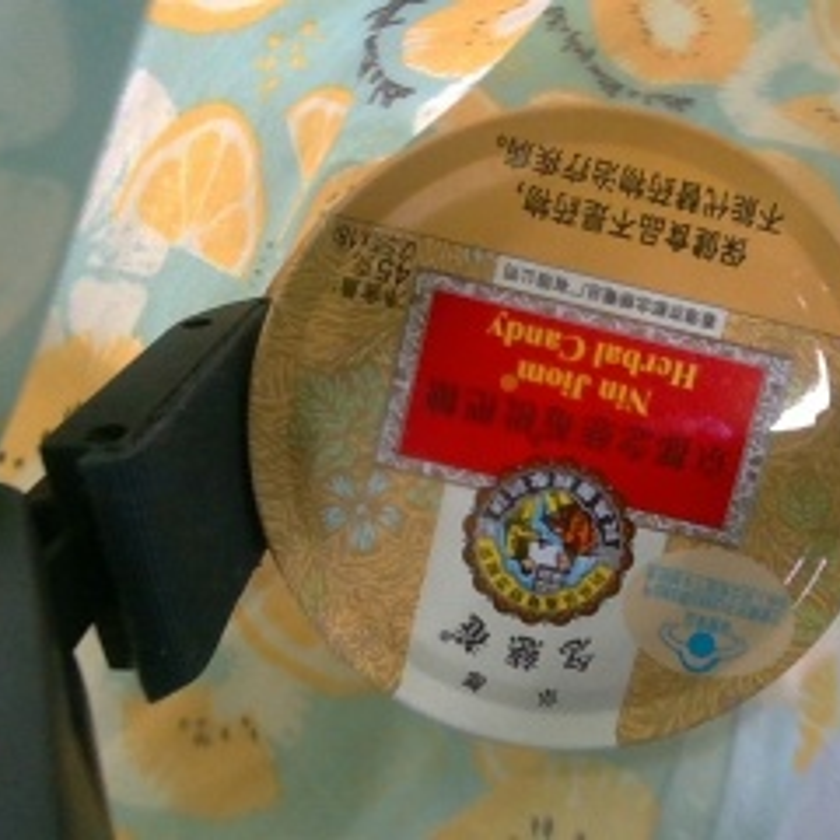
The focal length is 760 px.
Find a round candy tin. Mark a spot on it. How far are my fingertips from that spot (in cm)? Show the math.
Where the fingertips would meet: at (541, 387), depth ~ 10.8 cm
Round candy tin: at (575, 397), depth ~ 7.9 cm
Ahead = object depth - fingertip depth = 7.9 - 10.8 = -2.9 cm
Right of the fingertips ~ 0.2 cm
Down from the fingertips ~ 0.2 cm
Straight-line distance = sqrt(ahead**2 + right**2 + down**2) = sqrt((-2.9)**2 + 0.2**2 + 0.2**2) = 2.9 cm
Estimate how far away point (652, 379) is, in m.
0.08
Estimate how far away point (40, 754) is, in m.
0.05
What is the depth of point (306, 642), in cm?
13.9
